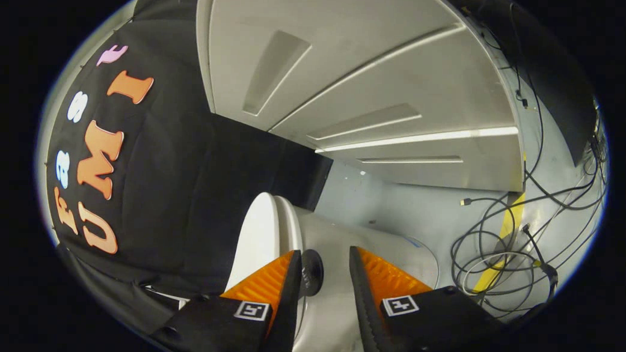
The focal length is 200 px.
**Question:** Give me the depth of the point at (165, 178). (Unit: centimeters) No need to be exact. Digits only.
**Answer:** 80

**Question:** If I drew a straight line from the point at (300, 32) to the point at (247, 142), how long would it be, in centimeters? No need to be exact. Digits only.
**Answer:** 94

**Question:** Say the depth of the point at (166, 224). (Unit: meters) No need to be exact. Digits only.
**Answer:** 0.84

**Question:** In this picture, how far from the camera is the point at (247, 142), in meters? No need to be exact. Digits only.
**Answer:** 0.97

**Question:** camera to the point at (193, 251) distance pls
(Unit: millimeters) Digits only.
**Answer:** 959

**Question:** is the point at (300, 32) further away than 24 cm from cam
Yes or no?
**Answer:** No.

